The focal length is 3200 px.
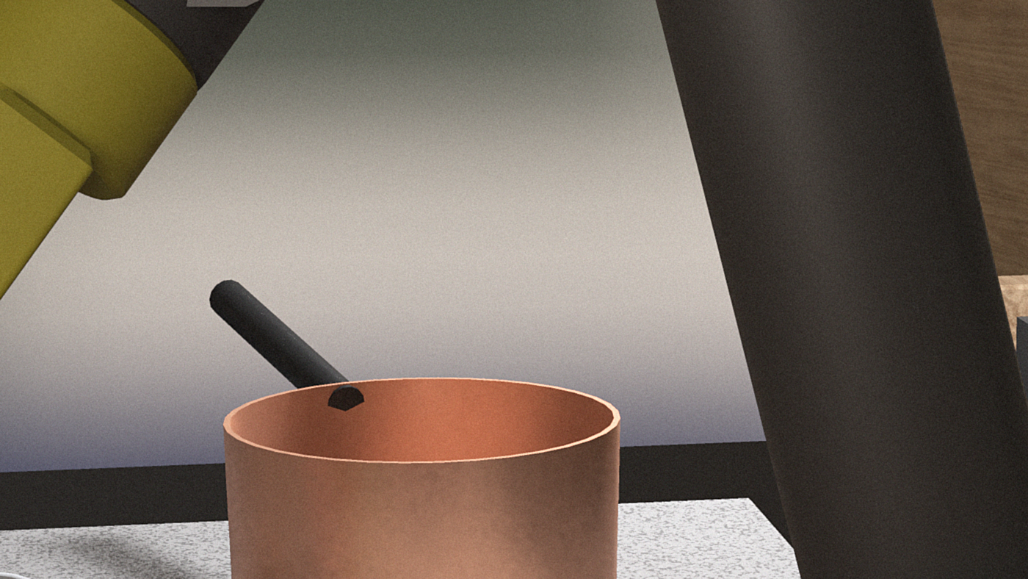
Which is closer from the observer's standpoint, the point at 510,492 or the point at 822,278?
the point at 822,278

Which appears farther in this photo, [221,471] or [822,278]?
[221,471]

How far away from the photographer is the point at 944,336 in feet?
2.82

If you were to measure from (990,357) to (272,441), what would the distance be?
846mm

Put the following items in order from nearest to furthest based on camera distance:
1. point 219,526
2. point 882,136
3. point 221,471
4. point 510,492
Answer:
point 882,136, point 510,492, point 219,526, point 221,471

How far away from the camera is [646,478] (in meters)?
5.69

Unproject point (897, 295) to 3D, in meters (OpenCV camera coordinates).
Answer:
(0.102, 0.001, 0.855)

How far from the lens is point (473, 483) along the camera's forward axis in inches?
60.00

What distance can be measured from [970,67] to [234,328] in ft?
13.53

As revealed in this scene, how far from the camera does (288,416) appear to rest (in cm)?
168.2

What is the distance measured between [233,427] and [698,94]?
0.80 m

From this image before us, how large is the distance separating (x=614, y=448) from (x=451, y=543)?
0.11 m

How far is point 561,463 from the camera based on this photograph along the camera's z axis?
154.7cm

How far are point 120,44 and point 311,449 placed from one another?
30.32 inches

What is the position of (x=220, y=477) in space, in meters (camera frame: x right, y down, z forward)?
(-0.524, 0.337, 5.726)

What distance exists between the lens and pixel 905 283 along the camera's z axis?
85.5 centimetres

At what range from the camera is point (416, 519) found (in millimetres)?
1524

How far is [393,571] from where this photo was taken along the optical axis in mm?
1530

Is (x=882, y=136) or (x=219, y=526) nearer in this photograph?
(x=882, y=136)

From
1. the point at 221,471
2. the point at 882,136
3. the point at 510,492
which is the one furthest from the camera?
the point at 221,471

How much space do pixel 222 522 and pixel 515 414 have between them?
0.833ft

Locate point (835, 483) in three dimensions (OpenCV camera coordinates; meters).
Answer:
(0.087, 0.053, 0.870)

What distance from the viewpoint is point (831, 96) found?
33.33 inches
